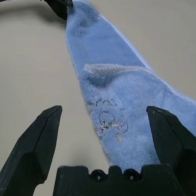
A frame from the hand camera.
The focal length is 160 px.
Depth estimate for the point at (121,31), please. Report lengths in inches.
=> 11.0in
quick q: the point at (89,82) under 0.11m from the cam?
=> No
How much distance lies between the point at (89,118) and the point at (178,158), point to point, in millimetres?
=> 109mm
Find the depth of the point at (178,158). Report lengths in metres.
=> 0.081m
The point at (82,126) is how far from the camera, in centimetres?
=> 17.2cm
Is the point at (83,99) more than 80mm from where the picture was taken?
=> Yes
